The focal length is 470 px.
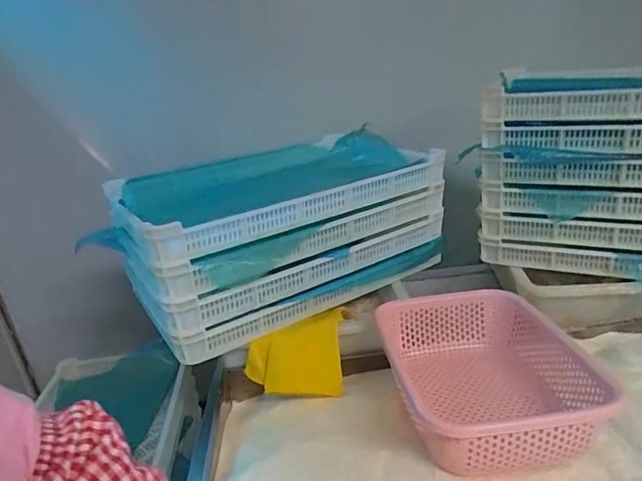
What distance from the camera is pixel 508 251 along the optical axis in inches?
36.13

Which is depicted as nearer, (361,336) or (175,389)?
(361,336)

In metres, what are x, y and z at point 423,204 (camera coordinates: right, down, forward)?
(0.195, -0.069, 0.902)

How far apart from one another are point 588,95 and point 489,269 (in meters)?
0.552

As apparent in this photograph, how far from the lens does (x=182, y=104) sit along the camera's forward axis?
0.976 meters

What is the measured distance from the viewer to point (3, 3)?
3.561ft

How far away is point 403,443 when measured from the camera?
2.090 feet

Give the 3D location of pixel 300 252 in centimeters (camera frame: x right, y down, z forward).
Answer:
(-3.3, 2.0, 75.8)

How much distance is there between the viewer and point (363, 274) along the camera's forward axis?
0.865 meters

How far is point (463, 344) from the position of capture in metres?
0.803

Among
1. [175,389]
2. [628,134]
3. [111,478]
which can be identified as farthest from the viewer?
[175,389]

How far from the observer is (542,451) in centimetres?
56.1

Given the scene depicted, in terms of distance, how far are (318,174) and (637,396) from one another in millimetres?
652

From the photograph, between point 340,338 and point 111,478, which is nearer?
point 111,478

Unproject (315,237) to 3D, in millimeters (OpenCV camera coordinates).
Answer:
(-9, -5, 768)

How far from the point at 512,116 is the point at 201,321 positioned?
587mm

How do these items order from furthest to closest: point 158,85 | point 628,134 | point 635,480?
point 158,85 > point 628,134 > point 635,480

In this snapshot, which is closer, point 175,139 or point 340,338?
point 340,338

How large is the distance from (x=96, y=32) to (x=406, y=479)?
39.15 inches

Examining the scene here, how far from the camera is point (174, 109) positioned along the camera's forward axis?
102.5 cm

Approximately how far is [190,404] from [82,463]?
40.66 inches

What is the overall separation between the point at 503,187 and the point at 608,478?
0.494 metres

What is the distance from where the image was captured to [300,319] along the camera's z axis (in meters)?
0.818
